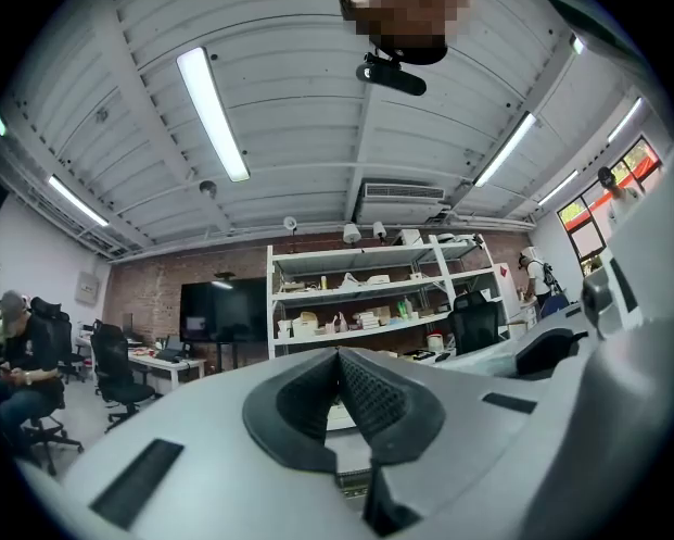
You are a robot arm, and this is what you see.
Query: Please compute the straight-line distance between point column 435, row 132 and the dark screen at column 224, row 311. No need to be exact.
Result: about 3.2 meters
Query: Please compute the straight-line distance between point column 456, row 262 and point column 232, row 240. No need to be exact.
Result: about 3.9 meters
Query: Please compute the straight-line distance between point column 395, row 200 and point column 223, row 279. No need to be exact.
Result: about 2.5 meters
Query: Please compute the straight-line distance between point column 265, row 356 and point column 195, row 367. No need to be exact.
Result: about 1.1 meters
